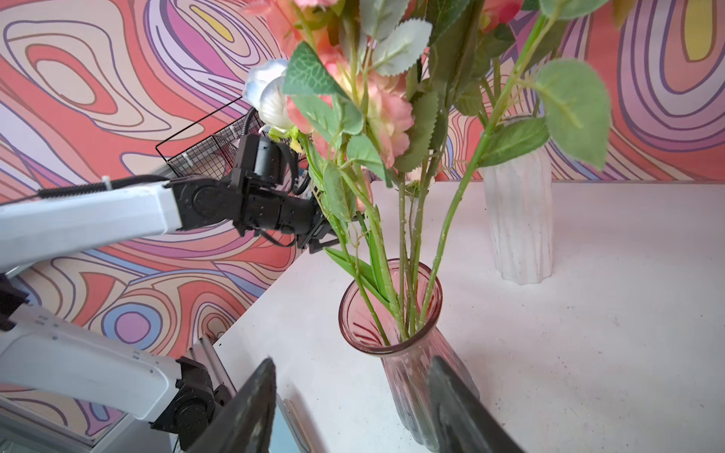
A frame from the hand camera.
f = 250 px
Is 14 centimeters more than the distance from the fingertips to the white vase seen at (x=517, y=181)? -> No
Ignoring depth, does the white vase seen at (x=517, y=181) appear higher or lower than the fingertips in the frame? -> Higher
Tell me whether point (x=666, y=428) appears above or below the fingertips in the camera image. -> Below
